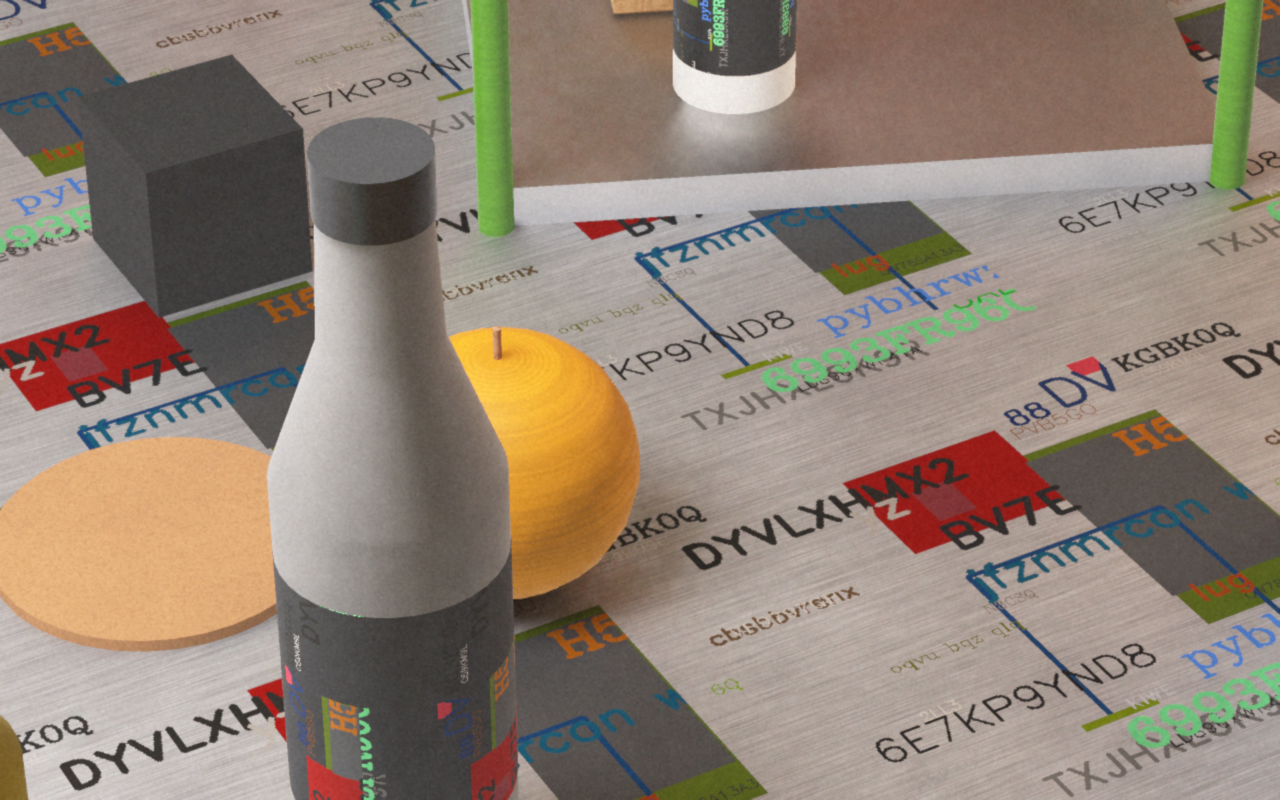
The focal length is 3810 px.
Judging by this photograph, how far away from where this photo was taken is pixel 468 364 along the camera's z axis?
1.10m

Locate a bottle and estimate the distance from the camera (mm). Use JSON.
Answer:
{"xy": [390, 506], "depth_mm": 921}

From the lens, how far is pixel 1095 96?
1.34 metres

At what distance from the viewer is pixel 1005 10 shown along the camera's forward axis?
1386mm

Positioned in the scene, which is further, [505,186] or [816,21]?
[816,21]

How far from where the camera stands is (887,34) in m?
1.37

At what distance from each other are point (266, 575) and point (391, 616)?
202 mm

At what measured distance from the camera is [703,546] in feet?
3.77

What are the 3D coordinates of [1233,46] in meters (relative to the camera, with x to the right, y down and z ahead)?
(0.200, -0.119, 1.282)

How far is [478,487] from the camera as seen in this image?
0.93 m

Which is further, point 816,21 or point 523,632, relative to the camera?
point 816,21

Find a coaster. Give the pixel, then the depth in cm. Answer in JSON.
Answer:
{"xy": [142, 545], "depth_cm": 114.4}

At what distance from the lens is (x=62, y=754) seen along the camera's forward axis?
1072 mm

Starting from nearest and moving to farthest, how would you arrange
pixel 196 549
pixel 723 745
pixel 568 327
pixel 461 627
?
pixel 461 627, pixel 723 745, pixel 196 549, pixel 568 327

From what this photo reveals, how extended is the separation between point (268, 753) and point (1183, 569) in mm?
279

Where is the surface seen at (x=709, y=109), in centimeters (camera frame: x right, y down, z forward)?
(2.4, -10.1, 132.8)

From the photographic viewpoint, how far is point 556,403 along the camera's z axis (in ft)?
3.57

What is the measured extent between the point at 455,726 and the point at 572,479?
0.14 meters

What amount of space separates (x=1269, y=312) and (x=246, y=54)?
0.39 m
